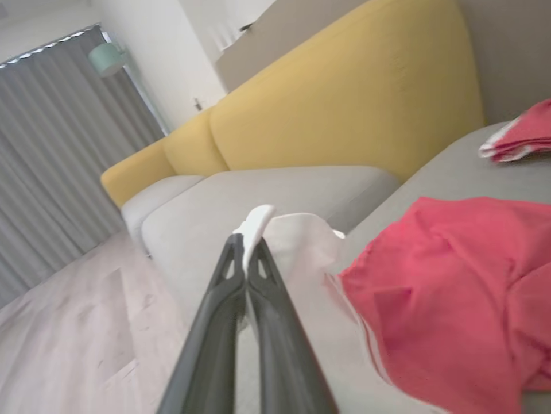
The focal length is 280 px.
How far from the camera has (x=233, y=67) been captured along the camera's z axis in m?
1.58

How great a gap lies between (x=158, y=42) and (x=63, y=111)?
152.2 cm

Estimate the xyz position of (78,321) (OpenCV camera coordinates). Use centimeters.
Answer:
(-113.7, 65.9, 146.2)

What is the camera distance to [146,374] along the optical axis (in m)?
0.87

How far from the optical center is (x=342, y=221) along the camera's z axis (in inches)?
22.91

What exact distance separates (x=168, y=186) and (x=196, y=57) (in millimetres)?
845

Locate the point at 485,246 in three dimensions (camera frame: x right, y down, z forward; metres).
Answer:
(0.188, 0.036, 0.266)

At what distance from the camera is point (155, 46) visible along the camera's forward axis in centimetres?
212.5

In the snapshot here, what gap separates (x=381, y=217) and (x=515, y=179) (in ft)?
0.54

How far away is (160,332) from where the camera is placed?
1047 mm

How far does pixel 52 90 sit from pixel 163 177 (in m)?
1.60

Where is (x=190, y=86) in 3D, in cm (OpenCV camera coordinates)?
(-63.7, -90.2, 206.9)

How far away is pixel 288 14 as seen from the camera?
111.2cm

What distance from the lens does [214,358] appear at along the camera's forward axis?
2.35 inches

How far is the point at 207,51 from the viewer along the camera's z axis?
1.66 meters

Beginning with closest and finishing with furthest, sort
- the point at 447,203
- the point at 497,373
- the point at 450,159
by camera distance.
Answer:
the point at 497,373 < the point at 447,203 < the point at 450,159

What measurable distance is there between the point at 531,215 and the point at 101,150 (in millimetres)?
3507

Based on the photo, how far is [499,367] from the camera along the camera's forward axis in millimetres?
165

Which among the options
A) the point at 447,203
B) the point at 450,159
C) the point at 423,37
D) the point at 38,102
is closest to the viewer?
the point at 447,203

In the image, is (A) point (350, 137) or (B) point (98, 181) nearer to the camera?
(A) point (350, 137)

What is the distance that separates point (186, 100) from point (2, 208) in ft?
7.30

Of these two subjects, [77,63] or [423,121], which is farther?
[77,63]

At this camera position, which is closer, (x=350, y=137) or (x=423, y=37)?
(x=423, y=37)
